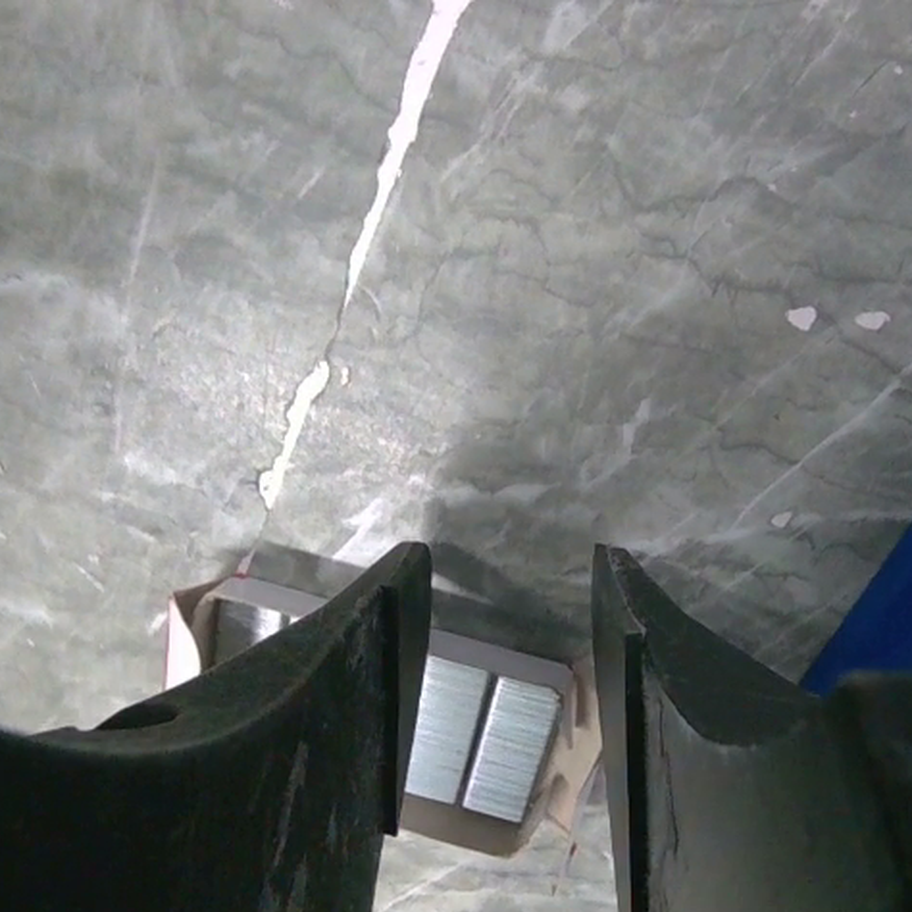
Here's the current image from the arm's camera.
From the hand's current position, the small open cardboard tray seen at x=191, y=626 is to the left.
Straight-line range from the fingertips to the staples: 40 mm.
